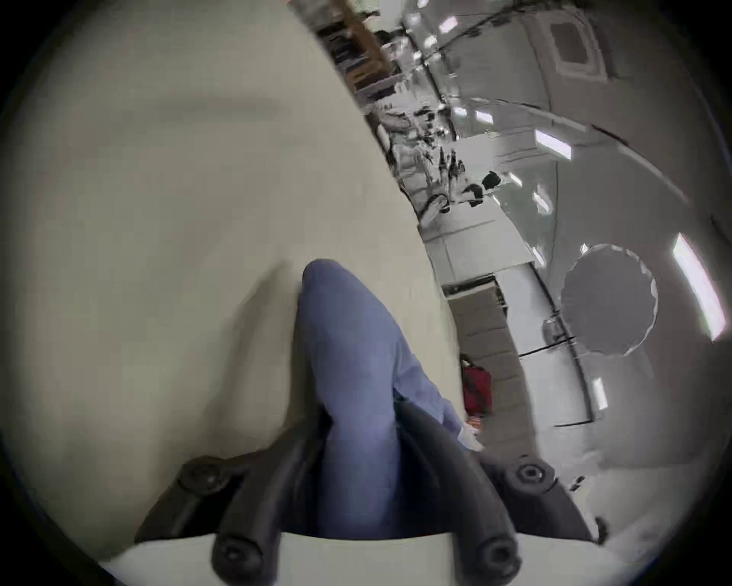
1. the depth at pixel (x=426, y=211)? Give it in m.
2.48 m.
2. Range to pixel (x=442, y=253)? Give it in m.
3.24 m.
3. Which is farther away in this picture, pixel (x=372, y=124) or pixel (x=534, y=203)?
Pixel (x=534, y=203).
4. is pixel (x=465, y=322) further away than 3 m from cam
Nope.
